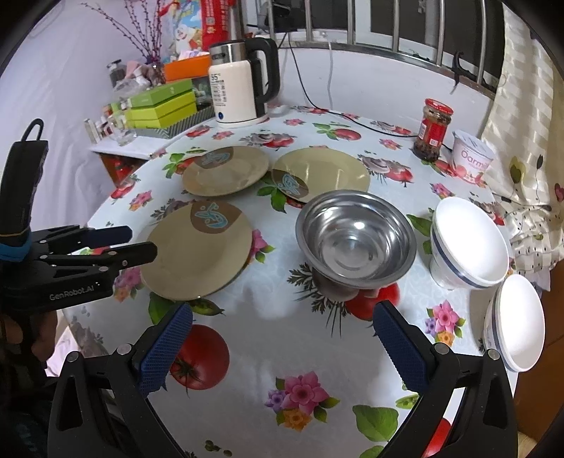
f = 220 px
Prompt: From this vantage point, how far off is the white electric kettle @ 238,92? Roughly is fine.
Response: 0.42m

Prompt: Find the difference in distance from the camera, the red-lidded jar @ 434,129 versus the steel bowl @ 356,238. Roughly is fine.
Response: 0.06m

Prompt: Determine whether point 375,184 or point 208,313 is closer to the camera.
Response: Point 208,313

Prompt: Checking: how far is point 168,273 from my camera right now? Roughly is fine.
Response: 0.23m

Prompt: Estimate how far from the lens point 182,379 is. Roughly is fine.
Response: 0.16m

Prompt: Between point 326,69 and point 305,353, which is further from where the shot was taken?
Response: Point 326,69

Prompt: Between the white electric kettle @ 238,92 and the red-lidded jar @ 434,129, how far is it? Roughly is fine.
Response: 0.44m

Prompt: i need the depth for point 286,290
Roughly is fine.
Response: 0.22m

